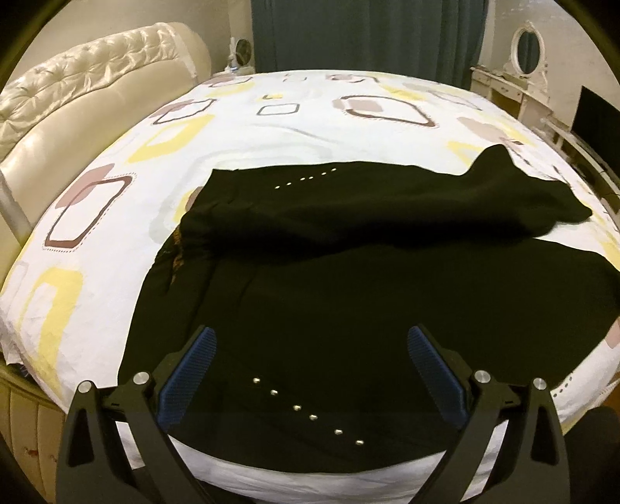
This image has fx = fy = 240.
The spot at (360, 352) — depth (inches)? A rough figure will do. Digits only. 6
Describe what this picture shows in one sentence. A black garment with small shiny studs lies spread on a bed with a patterned white sheet, with two gripper fingers in front of it and a curtain and dressing table in the background.
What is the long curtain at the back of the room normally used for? It is normally used to cover a window, blocking light and giving privacy.
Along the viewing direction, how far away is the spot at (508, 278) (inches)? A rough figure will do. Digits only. 7
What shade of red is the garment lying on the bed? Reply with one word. Black
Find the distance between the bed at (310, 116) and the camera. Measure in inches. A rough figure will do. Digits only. 18
